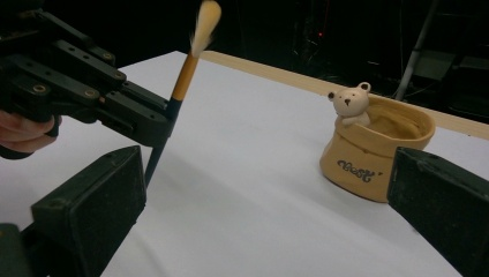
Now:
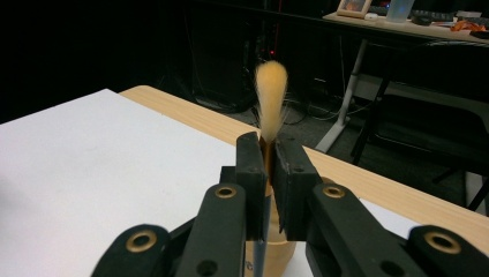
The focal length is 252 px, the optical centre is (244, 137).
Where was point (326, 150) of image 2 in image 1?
hidden
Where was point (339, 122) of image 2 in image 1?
hidden
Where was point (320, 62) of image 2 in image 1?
[373, 42]
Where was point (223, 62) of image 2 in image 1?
[271, 44]
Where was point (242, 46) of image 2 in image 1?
[292, 26]
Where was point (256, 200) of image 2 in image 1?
on the gripper
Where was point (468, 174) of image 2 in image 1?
out of view
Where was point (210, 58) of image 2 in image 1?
[259, 39]
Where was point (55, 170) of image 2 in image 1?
hidden
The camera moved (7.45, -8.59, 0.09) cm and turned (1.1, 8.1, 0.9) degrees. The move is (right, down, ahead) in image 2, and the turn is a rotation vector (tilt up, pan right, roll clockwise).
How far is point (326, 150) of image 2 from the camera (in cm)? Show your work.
Match in image 1: hidden, so can't triangulate
Depth by eye ≈ 149.3 cm
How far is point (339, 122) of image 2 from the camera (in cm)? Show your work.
Match in image 1: hidden, so can't triangulate
Depth by eye ≈ 168.0 cm
